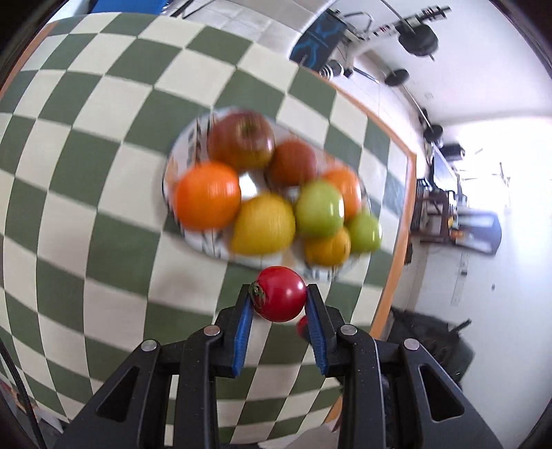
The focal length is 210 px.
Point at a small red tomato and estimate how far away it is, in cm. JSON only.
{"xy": [278, 292], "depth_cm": 10.3}
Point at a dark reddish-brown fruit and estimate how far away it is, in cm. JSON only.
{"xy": [292, 165], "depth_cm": 18.1}
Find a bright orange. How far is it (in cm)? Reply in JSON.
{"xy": [207, 193], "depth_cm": 13.6}
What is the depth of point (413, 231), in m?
1.672
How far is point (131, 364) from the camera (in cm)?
4.9
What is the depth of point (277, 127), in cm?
21.1
